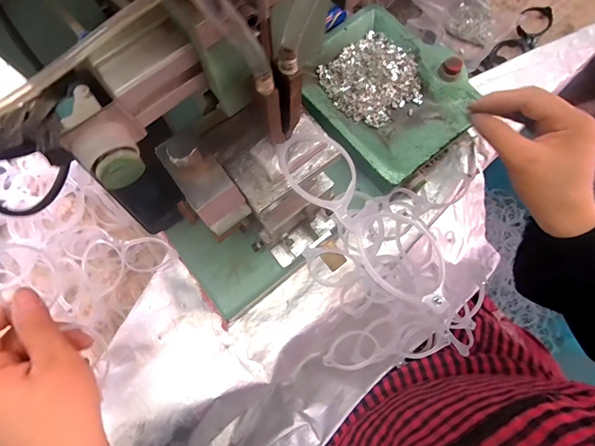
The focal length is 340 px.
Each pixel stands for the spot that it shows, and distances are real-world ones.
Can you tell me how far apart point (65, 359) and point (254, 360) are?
194 mm

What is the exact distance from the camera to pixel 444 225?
2.327 feet

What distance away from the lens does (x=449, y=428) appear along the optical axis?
0.840ft

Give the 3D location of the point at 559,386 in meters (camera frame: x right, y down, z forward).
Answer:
(0.190, 0.118, 0.260)

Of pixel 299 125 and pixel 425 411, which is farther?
pixel 425 411

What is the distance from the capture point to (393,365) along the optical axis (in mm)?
407

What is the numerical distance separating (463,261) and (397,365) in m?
0.392

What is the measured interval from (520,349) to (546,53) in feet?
1.396

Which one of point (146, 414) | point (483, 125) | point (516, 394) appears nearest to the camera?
point (516, 394)

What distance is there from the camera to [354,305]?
1.289ft

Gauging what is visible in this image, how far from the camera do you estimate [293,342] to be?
386 millimetres

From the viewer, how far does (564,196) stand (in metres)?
0.286

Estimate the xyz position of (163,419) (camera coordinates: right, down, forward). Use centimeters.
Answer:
(-13.7, 20.0, 34.8)

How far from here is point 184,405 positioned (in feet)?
1.162

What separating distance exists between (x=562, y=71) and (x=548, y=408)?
1.688ft

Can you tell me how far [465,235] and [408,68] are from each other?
46.7 cm

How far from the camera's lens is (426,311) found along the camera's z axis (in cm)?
39.2

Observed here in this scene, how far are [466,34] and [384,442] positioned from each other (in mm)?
549

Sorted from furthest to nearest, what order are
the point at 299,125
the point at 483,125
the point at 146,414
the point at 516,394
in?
the point at 146,414 > the point at 483,125 > the point at 516,394 > the point at 299,125

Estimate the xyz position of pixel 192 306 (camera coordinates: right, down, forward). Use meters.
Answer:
(-0.122, 0.096, 0.389)

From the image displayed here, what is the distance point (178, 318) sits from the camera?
0.382m

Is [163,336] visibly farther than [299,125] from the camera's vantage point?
Yes
